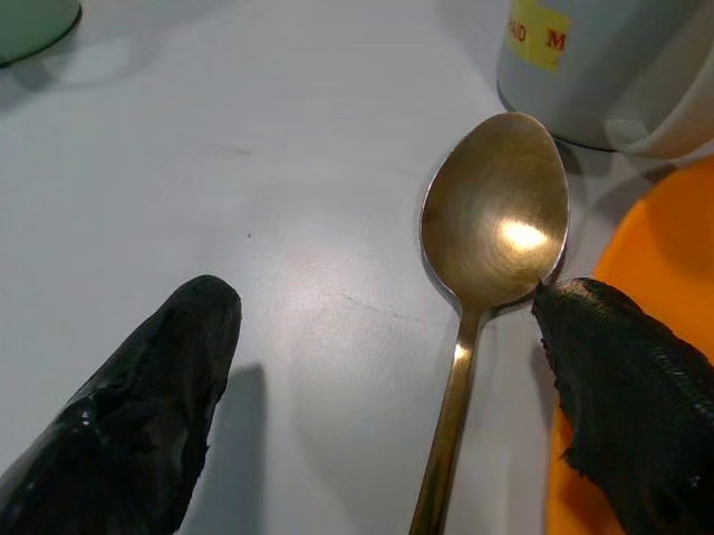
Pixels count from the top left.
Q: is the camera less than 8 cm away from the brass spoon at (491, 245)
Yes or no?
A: no
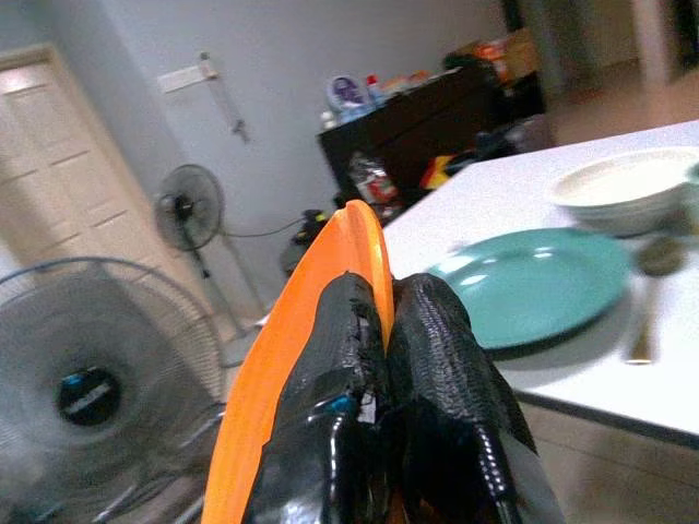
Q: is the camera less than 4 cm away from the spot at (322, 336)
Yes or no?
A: no
